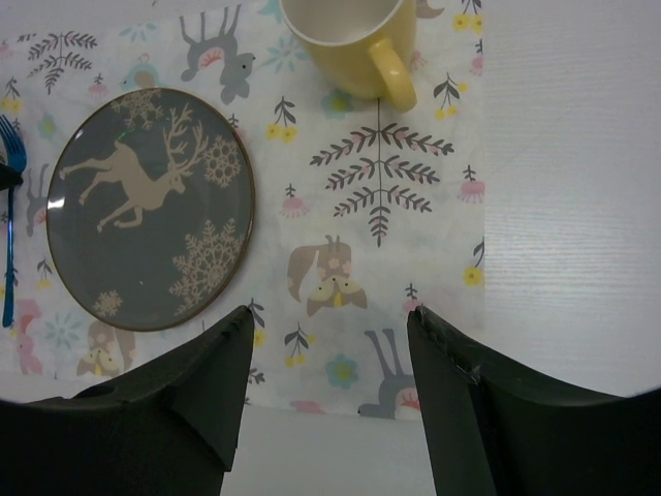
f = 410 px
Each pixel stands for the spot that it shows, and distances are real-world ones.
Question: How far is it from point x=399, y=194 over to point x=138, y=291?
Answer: about 24.1 centimetres

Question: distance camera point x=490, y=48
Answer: about 30.3 centimetres

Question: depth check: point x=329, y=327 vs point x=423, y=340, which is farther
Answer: point x=329, y=327

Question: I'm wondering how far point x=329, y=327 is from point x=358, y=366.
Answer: about 3.8 centimetres

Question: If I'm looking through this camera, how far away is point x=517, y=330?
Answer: about 28.8 centimetres

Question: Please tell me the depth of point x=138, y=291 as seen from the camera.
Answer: about 35.8 centimetres

